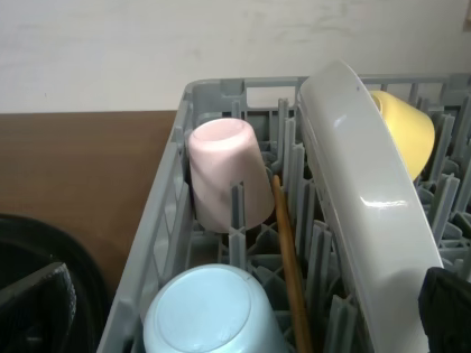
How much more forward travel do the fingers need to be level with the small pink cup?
196 millimetres

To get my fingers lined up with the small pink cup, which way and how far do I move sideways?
Left 16 millimetres

